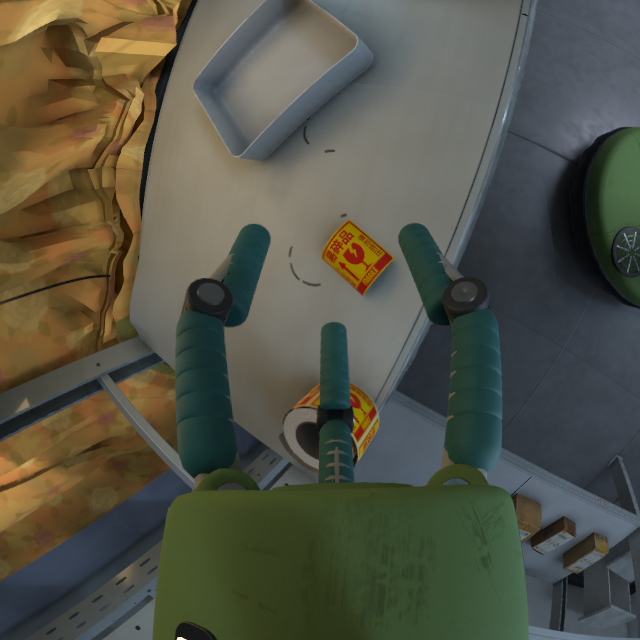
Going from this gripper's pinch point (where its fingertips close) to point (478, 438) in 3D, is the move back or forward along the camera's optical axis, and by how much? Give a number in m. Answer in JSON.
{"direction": "back", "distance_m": 0.074}

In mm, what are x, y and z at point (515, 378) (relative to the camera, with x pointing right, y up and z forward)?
(737, -221, 963)

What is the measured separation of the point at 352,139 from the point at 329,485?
0.24 m

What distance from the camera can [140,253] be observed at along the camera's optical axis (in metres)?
0.41

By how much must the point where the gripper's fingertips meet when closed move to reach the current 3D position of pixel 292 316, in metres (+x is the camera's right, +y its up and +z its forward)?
(-0.033, -0.012, 0.167)

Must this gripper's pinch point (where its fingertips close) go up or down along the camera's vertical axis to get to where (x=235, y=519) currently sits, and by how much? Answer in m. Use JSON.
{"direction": "down", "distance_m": 0.042}

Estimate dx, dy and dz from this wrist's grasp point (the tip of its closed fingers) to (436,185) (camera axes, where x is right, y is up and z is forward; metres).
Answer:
(0.079, 0.084, 0.068)

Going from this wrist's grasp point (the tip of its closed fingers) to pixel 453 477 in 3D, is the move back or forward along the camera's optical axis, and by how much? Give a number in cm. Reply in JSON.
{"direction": "back", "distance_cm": 7.8}

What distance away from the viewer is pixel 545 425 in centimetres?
93.2

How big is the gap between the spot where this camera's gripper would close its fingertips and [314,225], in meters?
0.14

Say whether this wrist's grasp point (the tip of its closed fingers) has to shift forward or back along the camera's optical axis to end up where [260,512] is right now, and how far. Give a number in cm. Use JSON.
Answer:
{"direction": "back", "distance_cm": 9.5}

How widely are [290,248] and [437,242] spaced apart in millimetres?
132

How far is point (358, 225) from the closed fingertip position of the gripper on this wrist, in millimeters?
126

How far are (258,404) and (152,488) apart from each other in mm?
825

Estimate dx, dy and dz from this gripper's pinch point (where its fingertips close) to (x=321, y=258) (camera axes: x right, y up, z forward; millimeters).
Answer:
(-5, 39, 132)

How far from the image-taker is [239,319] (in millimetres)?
90

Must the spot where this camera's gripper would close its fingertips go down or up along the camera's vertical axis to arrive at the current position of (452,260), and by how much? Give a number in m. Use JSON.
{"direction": "up", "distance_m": 0.029}

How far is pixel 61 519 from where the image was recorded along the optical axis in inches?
17.38

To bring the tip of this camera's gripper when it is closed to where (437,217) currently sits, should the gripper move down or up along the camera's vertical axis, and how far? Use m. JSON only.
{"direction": "up", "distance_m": 0.061}

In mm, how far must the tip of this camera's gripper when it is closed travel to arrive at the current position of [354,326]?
140
